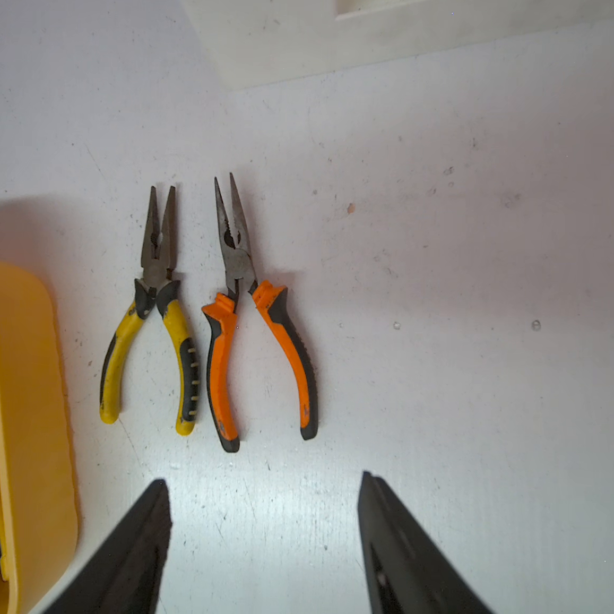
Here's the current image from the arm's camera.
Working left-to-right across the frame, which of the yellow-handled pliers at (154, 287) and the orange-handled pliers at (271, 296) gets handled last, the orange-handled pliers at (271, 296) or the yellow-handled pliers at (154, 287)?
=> the orange-handled pliers
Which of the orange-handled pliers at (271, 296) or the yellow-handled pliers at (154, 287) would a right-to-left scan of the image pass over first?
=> the orange-handled pliers
